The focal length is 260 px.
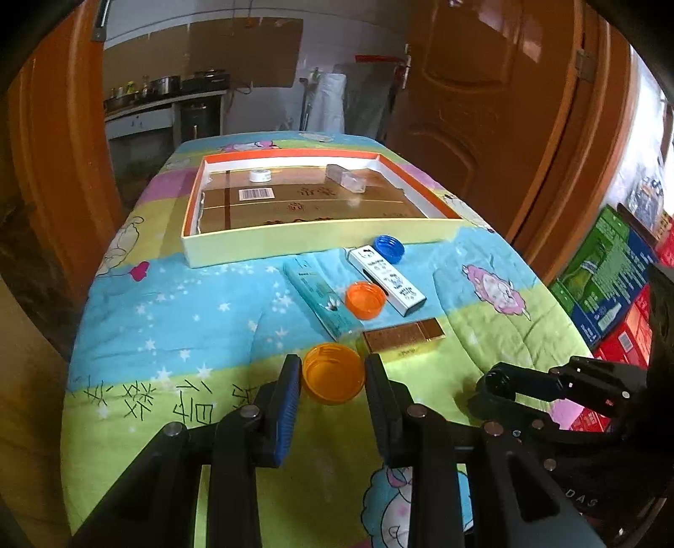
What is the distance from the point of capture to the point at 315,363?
0.12 m

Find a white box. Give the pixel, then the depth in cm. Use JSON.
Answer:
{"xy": [390, 280], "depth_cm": 21.2}

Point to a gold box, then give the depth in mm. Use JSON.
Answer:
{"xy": [402, 338], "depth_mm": 165}

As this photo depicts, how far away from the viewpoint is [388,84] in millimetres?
1053

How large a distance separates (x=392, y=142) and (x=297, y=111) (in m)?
1.17

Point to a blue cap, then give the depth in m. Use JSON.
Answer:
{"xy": [388, 248], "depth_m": 0.243}

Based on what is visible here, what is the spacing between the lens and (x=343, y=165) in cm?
40.4

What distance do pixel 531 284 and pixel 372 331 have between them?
265 millimetres

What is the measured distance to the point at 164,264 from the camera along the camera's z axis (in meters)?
0.20

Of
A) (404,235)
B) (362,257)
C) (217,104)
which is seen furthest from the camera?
(217,104)

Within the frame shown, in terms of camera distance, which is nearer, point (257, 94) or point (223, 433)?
point (223, 433)

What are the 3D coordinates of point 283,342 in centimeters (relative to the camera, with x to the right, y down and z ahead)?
(-3.4, 3.2, 16.9)

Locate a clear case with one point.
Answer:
(347,176)

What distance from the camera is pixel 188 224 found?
0.20 metres

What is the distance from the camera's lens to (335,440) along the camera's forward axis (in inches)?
5.11

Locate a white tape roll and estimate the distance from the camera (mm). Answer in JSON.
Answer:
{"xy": [260, 174], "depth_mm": 313}

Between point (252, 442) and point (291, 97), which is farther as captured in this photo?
point (291, 97)

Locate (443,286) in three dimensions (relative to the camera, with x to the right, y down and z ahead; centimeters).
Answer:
(10.5, -0.7, 23.2)

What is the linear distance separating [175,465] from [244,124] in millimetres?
2207

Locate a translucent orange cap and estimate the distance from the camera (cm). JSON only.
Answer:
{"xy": [334, 375], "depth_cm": 11.8}

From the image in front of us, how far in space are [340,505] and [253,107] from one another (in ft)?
7.36

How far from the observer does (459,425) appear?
0.07 metres

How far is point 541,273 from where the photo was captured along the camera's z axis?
52.1 cm
